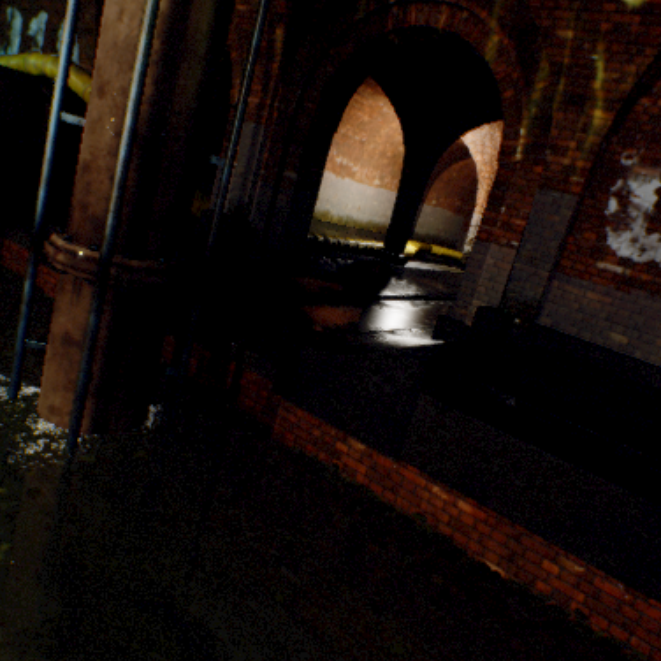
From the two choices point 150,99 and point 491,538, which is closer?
point 150,99

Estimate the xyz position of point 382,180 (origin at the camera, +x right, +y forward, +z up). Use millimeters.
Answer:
(2010, 21094, 5699)

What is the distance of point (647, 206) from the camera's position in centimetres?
608

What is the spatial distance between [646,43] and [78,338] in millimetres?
6184

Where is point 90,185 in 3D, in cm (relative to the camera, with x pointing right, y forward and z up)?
(-203, 485, 124)

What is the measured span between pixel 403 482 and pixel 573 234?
357cm

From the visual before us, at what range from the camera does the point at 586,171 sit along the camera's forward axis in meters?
6.21

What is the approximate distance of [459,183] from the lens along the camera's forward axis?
2572 centimetres

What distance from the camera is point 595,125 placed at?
240 inches

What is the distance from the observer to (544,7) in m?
5.88

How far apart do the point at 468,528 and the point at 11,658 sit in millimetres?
4802

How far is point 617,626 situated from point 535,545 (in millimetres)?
814

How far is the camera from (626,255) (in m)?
6.22

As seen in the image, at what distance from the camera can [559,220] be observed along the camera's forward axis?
643 cm

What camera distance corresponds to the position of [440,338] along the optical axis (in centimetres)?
754

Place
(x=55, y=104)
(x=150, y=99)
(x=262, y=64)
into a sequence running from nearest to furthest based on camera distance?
(x=150, y=99) < (x=55, y=104) < (x=262, y=64)

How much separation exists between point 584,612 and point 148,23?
574cm

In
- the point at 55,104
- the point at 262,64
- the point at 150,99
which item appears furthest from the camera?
the point at 262,64

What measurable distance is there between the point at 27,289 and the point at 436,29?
6.03 meters

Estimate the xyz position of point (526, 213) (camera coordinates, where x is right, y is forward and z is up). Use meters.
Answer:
(2.41, 6.75, 1.43)

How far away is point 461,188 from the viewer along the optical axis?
26225 mm
